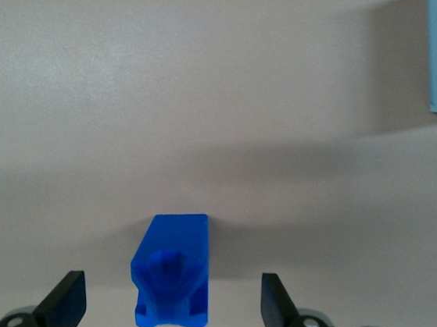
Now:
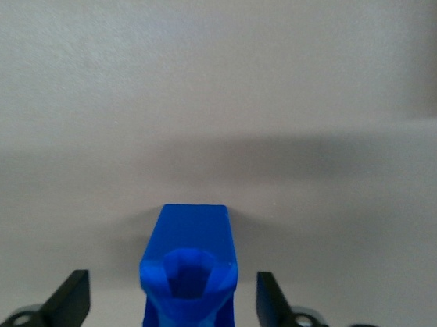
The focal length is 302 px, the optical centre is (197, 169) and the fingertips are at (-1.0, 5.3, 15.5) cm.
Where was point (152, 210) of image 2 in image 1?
[145, 220]
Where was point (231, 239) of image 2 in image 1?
[207, 241]
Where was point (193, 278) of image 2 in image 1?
[173, 272]
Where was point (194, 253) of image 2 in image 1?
[174, 253]
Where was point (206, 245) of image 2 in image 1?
[184, 246]
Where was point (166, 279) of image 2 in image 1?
[151, 274]
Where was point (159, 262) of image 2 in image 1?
[146, 261]
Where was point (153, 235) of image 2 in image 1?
[143, 240]
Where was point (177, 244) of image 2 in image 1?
[162, 246]
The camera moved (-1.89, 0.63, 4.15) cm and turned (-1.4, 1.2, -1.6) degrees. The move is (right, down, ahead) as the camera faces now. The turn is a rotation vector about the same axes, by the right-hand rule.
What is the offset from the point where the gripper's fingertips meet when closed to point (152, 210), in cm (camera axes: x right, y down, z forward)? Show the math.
Match in image 1: (145, 220)
Lens distortion: small
Without the rotation = (145, 220) rotated by (1.4, -1.2, 1.6) degrees = (137, 211)
Disparity in x = 137 - 152 = -15 px
Pixels from centre = 137 - 197 = -60 px
Depth = (focal length * move right - pixels from centre * move ahead) / disparity = (302 * (-1.89) - (-60) * 4.15) / (-15) = (-570.78 - (-249)) / (-15) = -321.78 / (-15) = 21.5 cm
Right of the camera = (x - centre x) * depth / focal length = (152 - 197) * 21.5 / 302 = -3.2 cm
Down from the camera = (y - centre y) * depth / focal length = (210 - 169) * 21.5 / 302 = 2.9 cm
From the fingertips = (right, down, depth) - fingertips = (-3.2, 2.9, 21.5) - (-1.0, 5.3, 15.5) = (-2.2, -2.4, 6.0) cm
Would closing now pinch that exact spot? no
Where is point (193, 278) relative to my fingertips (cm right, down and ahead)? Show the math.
Match in image 1: (173, 272)
Lens distortion: small
Without the rotation = (173, 272) rotated by (1.4, -1.2, 1.6) degrees = (164, 263)
Disparity in x = 164 - 193 = -29 px
Pixels from centre = 164 - 197 = -33 px
Depth = (focal length * move right - pixels from centre * move ahead) / disparity = (302 * (-1.89) - (-33) * 4.15) / (-29) = (-570.78 - (-136.95)) / (-29) = -433.83 / (-29) = 15.0 cm
Right of the camera = (x - centre x) * depth / focal length = (193 - 197) * 15.0 / 302 = -0.2 cm
Down from the camera = (y - centre y) * depth / focal length = (278 - 169) * 15.0 / 302 = 5.4 cm
From the fingertips = (right, down, depth) - fingertips = (-0.2, 5.4, 15.0) - (-1.0, 5.3, 15.5) = (0.8, 0.1, -0.5) cm
Would closing now pinch that exact spot? yes
